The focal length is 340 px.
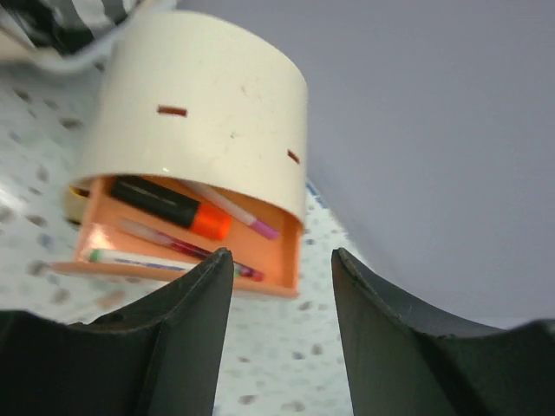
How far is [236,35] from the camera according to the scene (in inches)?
11.98

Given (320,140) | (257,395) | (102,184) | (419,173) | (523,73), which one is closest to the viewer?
(102,184)

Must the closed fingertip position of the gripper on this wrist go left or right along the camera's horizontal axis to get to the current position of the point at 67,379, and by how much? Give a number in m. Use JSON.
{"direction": "left", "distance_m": 0.026}

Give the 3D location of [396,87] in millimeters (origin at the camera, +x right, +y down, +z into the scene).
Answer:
(152, -170, 459)

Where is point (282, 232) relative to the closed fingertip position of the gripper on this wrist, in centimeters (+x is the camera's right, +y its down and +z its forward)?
(-0.1, 0.3, 21.3)

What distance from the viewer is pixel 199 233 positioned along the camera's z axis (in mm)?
310

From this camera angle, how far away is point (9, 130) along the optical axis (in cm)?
40.3

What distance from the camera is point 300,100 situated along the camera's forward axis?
1.151 ft

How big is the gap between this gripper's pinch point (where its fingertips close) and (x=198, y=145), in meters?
0.142

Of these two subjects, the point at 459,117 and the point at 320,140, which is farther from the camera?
the point at 320,140

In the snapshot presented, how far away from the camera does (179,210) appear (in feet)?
0.974

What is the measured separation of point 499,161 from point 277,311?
0.379 metres

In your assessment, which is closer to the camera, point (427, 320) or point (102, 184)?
point (427, 320)

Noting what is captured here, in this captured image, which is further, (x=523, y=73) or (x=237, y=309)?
(x=237, y=309)

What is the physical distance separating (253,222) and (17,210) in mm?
282

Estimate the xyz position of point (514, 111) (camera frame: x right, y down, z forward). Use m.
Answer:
(0.267, -0.118, 0.391)

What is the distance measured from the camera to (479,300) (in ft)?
2.010

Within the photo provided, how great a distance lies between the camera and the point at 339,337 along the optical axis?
1.950ft

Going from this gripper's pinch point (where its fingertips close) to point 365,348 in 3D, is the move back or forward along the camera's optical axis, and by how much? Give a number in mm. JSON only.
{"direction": "back", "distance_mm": 62}

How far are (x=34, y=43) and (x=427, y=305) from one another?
416 mm

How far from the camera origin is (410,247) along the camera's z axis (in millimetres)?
633

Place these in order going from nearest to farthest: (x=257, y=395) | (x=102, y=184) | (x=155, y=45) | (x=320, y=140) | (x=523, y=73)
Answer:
(x=102, y=184) → (x=155, y=45) → (x=523, y=73) → (x=257, y=395) → (x=320, y=140)

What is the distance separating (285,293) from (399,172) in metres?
0.342

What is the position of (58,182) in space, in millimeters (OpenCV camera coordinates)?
(-280, -38, 418)

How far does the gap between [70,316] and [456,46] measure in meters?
0.543

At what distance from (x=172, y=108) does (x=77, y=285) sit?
0.271 meters

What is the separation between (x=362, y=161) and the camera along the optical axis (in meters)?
0.575
